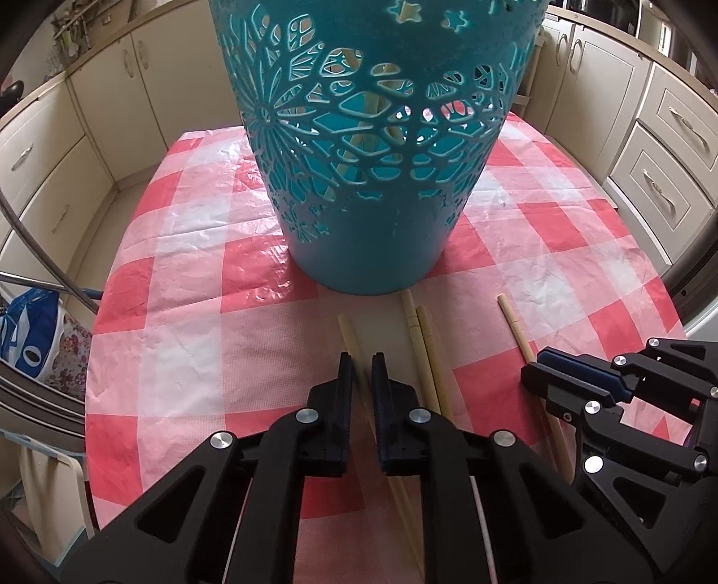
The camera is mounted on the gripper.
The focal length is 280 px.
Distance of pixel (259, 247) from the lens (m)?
About 0.165m from the camera.
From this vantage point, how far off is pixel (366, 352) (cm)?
Close to 13.2cm.
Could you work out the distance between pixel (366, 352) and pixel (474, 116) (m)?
Roughly 0.109m.
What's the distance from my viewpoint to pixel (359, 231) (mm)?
Its depth is about 103mm.
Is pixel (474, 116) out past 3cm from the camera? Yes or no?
Yes.
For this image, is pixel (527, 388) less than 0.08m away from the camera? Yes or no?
No.
